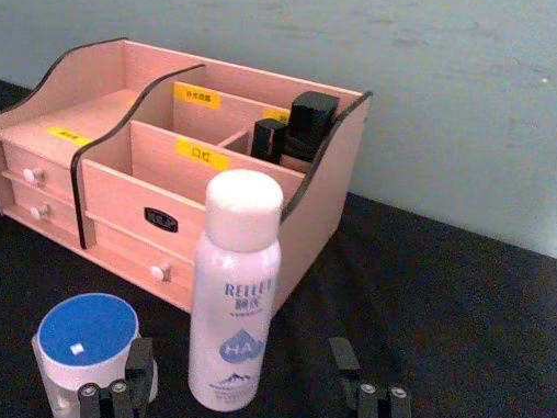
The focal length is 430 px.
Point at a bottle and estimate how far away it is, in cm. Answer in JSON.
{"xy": [238, 252], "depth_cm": 19.8}
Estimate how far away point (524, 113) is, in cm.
38.9
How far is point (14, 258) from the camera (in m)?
0.37
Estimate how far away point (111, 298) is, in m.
0.26
